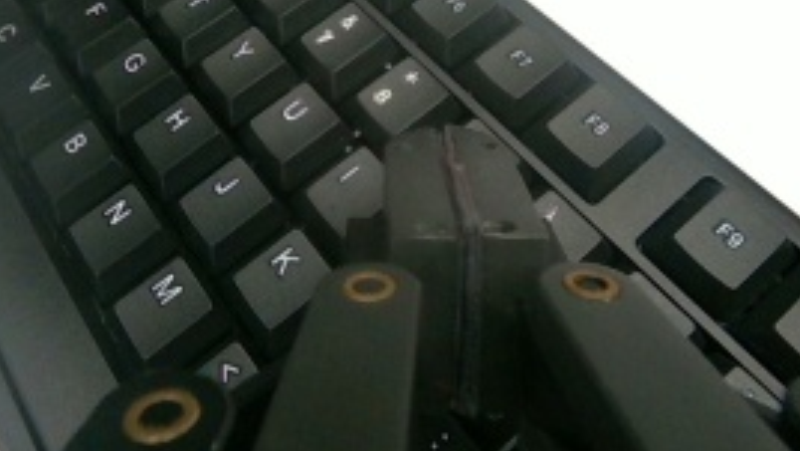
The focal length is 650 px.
**The black keyboard @ (x=150, y=19) is the goal: which vertical direction on screen gets the key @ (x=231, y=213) there? Return JSON.**
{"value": "up"}

**Can you tell me if the key is too wide for a gripper that opens to 40 mm? Return JSON.**
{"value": false}

**Which lateral direction should the key be displaced in so that it is horizontally centred in the frame, the camera remaining stationary? Return JSON.**
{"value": "right"}

